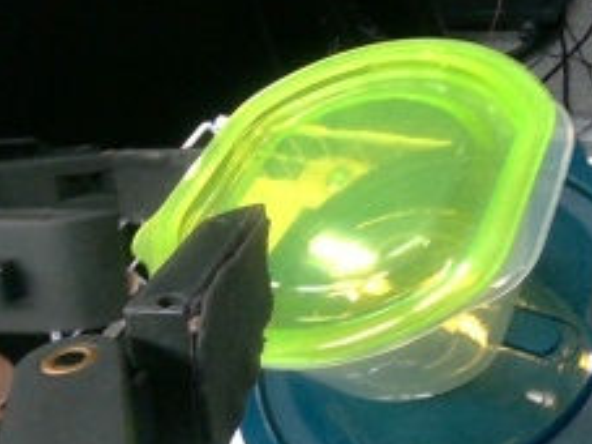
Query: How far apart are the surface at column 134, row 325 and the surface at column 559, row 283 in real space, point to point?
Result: 0.133 metres
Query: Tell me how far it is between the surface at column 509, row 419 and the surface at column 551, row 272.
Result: 0.048 metres
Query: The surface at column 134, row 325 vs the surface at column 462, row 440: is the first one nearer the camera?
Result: Yes
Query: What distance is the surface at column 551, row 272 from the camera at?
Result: 0.167 metres
